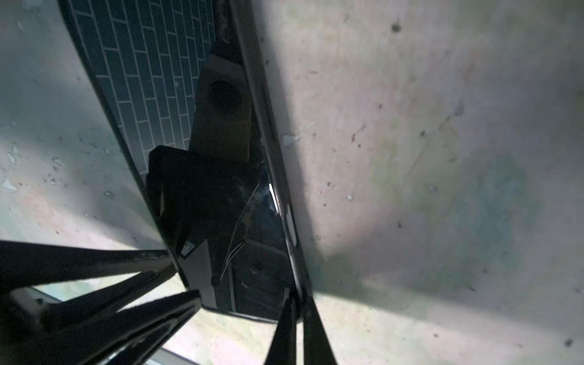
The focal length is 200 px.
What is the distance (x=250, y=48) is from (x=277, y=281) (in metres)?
0.09

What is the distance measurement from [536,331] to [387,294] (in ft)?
0.18

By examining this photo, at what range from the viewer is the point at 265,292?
109mm

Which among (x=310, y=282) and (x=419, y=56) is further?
(x=310, y=282)

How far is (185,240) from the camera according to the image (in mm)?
109

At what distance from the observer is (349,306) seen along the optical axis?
0.10 m

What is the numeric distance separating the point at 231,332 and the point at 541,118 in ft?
0.57

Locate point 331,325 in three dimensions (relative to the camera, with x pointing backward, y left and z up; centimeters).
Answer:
(-11.0, -1.9, -6.7)

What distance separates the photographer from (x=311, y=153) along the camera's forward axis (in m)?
0.08

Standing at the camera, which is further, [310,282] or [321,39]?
[310,282]

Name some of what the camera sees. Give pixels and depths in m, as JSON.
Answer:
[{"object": "screen", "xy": [142, 94], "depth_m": 0.084}]

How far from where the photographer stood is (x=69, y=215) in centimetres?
14.3

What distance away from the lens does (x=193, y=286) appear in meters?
0.12

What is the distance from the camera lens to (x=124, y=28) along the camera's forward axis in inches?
2.89

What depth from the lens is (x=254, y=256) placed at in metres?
0.10

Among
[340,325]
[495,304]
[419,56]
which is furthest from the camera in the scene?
[340,325]

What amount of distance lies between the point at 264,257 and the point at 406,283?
0.209ft

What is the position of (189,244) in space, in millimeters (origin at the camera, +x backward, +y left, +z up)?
(-109, 56, -26)
